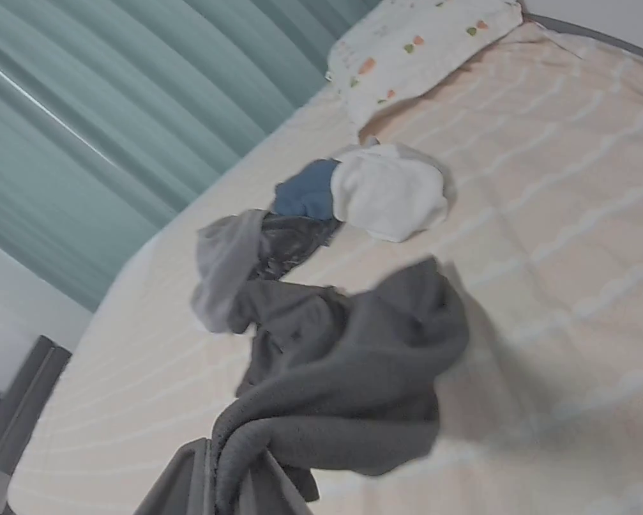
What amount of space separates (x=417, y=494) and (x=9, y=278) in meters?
3.253

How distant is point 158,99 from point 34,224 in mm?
1529

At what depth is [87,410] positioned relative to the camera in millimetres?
750

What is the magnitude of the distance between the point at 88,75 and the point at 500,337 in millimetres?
1954

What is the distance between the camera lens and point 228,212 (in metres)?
1.016

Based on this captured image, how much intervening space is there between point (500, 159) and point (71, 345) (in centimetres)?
319.2

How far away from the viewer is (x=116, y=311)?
1219 millimetres

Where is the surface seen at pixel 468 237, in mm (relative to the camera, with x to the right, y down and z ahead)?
(172, -23, 391)

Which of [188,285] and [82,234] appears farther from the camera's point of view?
[82,234]

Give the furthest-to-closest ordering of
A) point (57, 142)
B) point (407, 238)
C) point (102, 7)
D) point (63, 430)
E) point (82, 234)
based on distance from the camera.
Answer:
1. point (82, 234)
2. point (57, 142)
3. point (102, 7)
4. point (63, 430)
5. point (407, 238)

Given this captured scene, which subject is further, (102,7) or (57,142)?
(57,142)

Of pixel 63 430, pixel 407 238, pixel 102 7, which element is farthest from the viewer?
pixel 102 7

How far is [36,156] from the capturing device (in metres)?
1.537

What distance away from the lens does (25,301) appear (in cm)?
206.6

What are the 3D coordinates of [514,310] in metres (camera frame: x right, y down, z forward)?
(0.183, 0.046, 0.303)

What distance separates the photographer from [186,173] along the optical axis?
5.749ft

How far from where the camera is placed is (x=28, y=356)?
1929mm

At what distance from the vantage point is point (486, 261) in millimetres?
357

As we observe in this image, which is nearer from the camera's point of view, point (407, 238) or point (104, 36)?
point (407, 238)

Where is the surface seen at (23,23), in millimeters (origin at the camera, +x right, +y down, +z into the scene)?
(-1416, -1283, 1024)

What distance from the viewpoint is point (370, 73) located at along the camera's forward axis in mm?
669

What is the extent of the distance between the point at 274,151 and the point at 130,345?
31.26 inches

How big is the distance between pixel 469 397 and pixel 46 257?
9.849 ft
